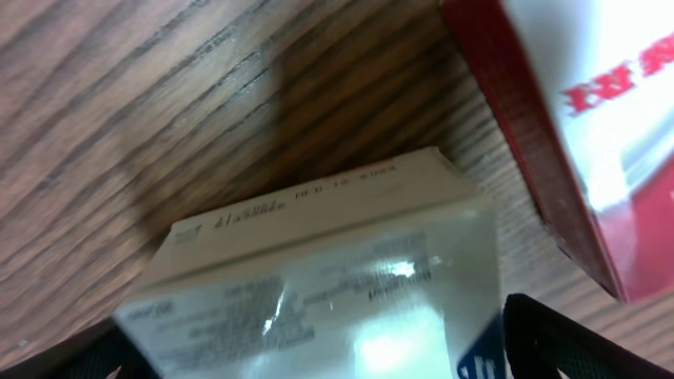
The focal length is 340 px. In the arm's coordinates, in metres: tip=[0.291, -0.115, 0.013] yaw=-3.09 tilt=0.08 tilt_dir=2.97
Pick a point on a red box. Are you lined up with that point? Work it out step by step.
Red box: pixel (570, 58)
Where the gripper would land: (333, 313)
Error right in the image ≈ 0.041 m
Error up in the image ≈ 0.068 m
Image right, in the arm's axes = (cos(yaw), sin(yaw)) = (cos(-3.09), sin(-3.09)) = (-0.999, -0.052)
Image up, in the arm's axes = (-sin(yaw), cos(yaw)) = (0.052, -0.999)
Move = error right × image right + error up × image up = 0.041 × (-0.999, -0.052) + 0.068 × (0.052, -0.999) = (-0.037, -0.070) m
Target = tip + move = (0.291, -0.115) + (-0.037, -0.070) = (0.254, -0.185) m
Length of the move = √((-0.037)² + (-0.070)²) = 0.079 m
Lined up (within 0.02 m)? 0.079 ≥ 0.02, so no
